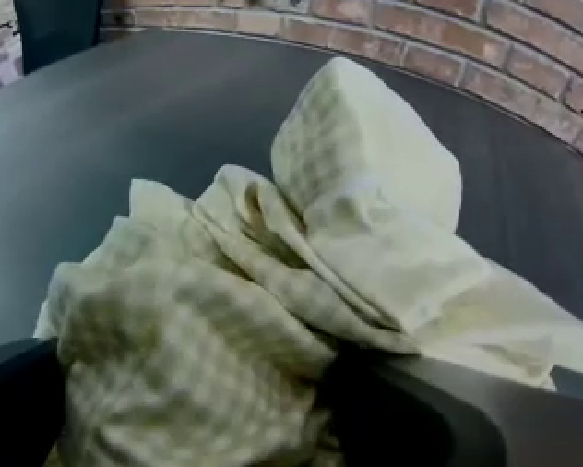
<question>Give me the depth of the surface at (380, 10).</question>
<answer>41.9 centimeters from the camera.</answer>
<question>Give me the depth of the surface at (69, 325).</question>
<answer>5.5 centimeters from the camera.</answer>
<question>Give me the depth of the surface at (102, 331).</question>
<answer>5.7 centimeters from the camera.</answer>
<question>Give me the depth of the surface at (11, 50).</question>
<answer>55.3 centimeters from the camera.</answer>
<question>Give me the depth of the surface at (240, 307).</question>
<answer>6.7 centimeters from the camera.</answer>
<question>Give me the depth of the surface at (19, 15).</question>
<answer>48.8 centimeters from the camera.</answer>
